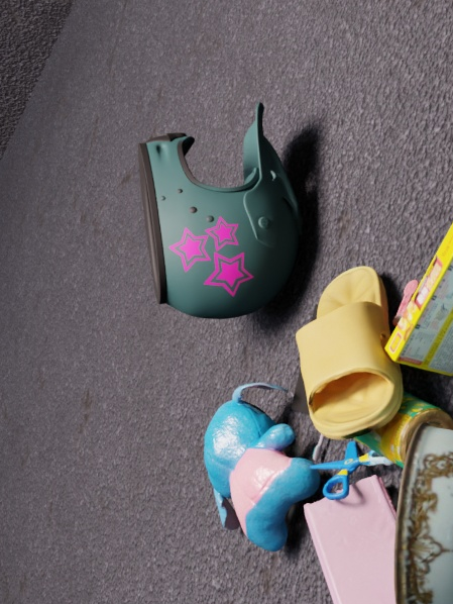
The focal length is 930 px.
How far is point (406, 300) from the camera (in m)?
0.967
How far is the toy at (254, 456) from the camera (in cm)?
112.4
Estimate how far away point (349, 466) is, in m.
0.968
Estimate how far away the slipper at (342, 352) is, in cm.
95.6
